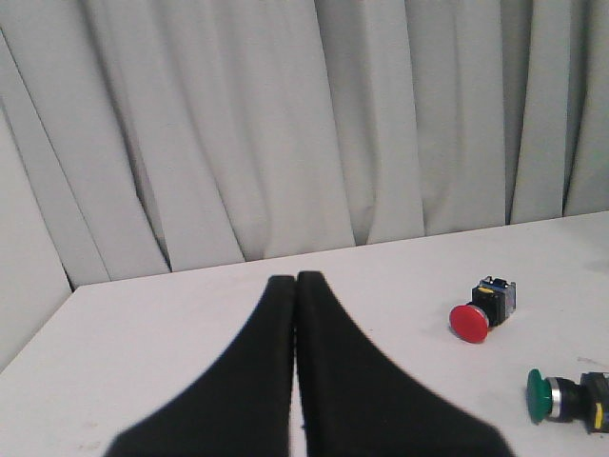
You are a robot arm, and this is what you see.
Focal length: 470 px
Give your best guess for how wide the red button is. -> 3.9 centimeters
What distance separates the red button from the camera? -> 47.4 centimeters
